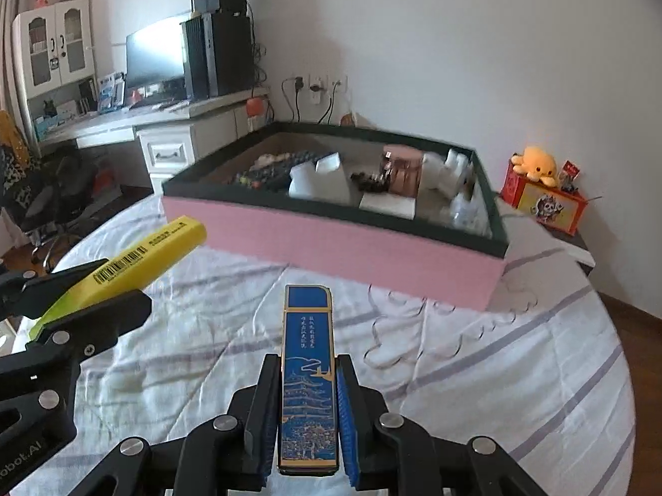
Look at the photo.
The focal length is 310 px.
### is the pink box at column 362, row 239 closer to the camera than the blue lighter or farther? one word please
farther

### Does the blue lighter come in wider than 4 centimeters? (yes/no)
no

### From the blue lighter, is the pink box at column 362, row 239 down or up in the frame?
up

